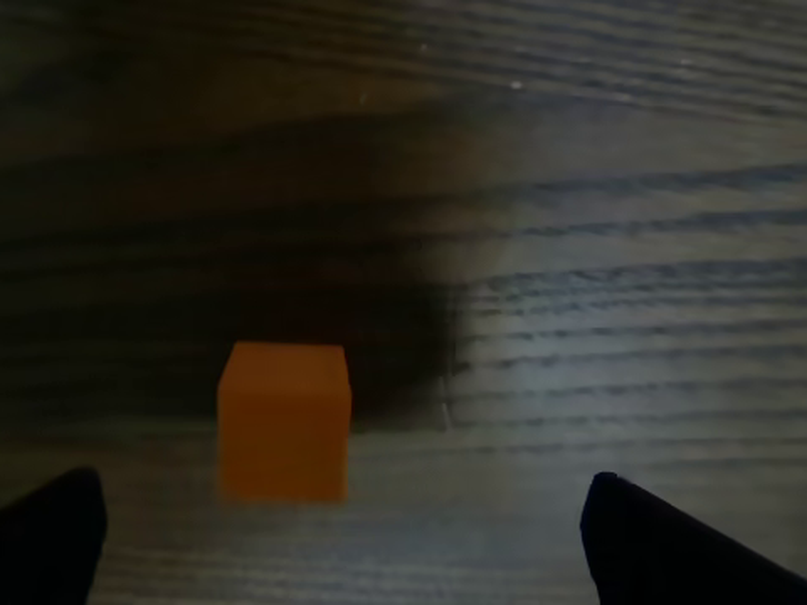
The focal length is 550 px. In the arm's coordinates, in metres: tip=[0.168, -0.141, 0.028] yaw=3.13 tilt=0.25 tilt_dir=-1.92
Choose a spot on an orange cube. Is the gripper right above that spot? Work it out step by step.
Orange cube: pixel (284, 419)
Where the gripper would land: (335, 479)
Error right in the picture ≈ -0.010 m
Error up in the picture ≈ 0.012 m
Picture right, in the arm's axes = (cos(yaw), sin(yaw)) = (cos(3.13), sin(3.13)) = (-1.000, 0.012)
Picture up, in the arm's axes = (-sin(yaw), cos(yaw)) = (-0.012, -1.000)
Move = error right × picture right + error up × picture up = -0.010 × (-1.000, 0.012) + 0.012 × (-0.012, -1.000) = (0.010, -0.012) m
Goal = tip + move = (0.168, -0.141) + (0.010, -0.012) = (0.178, -0.153) m
Distance to move = √(0.010² + (-0.012)²) = 0.016 m
Lined up (within 0.02 m)? 0.016 < 0.02, so yes
